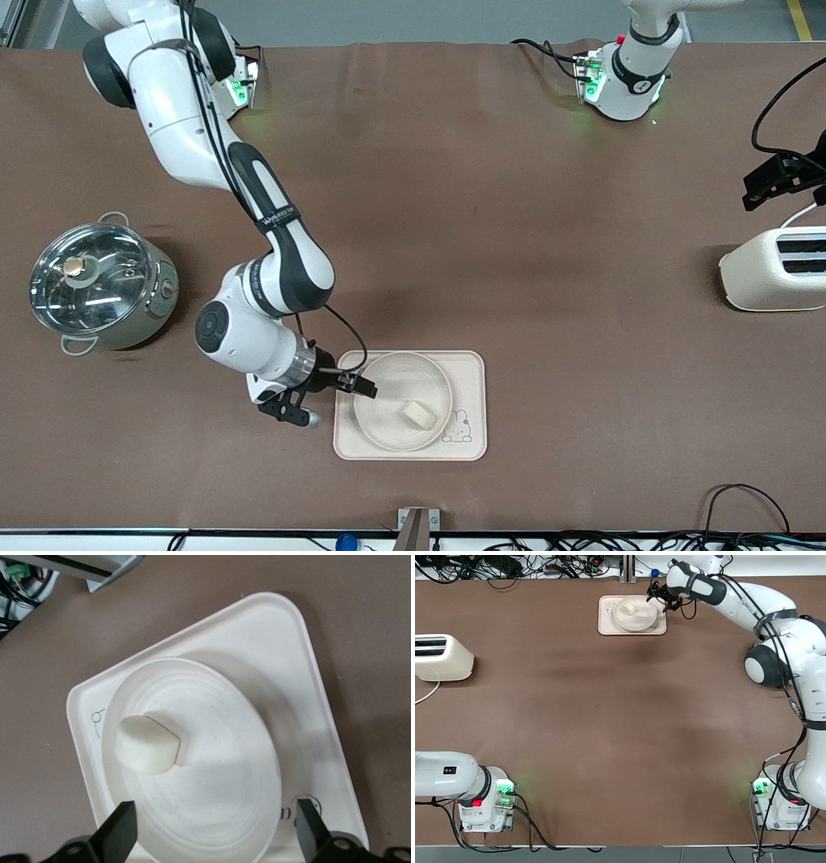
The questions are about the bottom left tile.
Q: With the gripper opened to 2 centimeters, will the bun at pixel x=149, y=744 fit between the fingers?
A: no
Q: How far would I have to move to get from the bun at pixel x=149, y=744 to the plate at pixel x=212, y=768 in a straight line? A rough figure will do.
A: 6 centimeters
